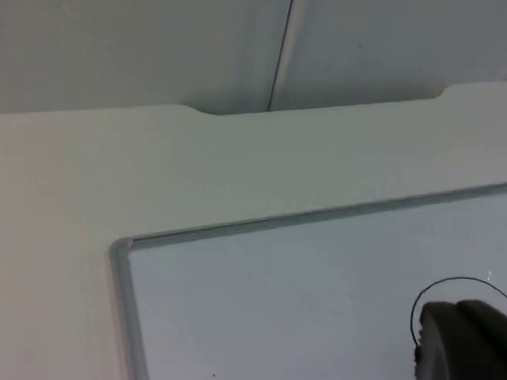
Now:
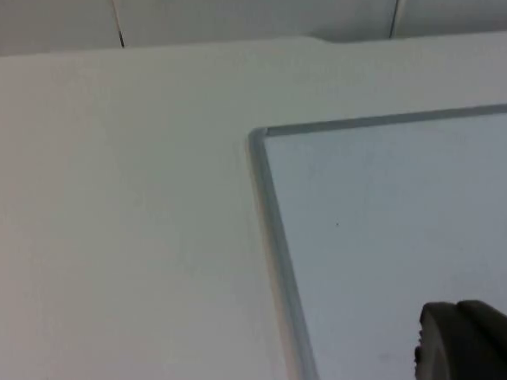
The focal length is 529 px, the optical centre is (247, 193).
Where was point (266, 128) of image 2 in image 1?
[130, 240]
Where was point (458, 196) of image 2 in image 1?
[346, 324]
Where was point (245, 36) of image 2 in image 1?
[107, 103]
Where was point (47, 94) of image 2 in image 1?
out of view
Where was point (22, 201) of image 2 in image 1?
out of view
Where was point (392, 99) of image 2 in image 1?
[273, 192]
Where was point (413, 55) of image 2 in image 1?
[293, 133]
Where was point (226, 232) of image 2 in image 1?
out of view
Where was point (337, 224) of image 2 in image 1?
[215, 376]
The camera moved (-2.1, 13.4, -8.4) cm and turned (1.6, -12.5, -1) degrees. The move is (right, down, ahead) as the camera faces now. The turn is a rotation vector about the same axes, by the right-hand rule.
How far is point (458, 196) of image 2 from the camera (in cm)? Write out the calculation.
Match in image 1: (346, 324)
Lens distortion: small
Without the rotation = (346, 324) rotated by (-1.6, 12.5, 1) degrees = (471, 352)
Parallax in y = 352 - 196 = 156 px
Pixels from centre = 352 - 193 = 159 px
Depth = (focal length * move down - pixels from centre * move ahead) / parallax = (529 * 13.4 - 159 * (-8.4)) / 156 = (7088.6 - (-1335.6)) / 156 = 8424.2 / 156 = 54.0 cm
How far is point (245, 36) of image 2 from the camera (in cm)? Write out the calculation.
Match in image 1: (107, 103)
Lens distortion: small
Without the rotation = (107, 103) rotated by (-1.6, 12.5, 1) degrees = (227, 119)
Parallax in y = 119 - 36 = 83 px
Pixels from centre = 119 - 193 = -74 px
Depth = (focal length * move down - pixels from centre * move ahead) / parallax = (529 * 13.4 - (-74) * (-8.4)) / 83 = (7088.6 - 621.6) / 83 = 6467 / 83 = 77.9 cm
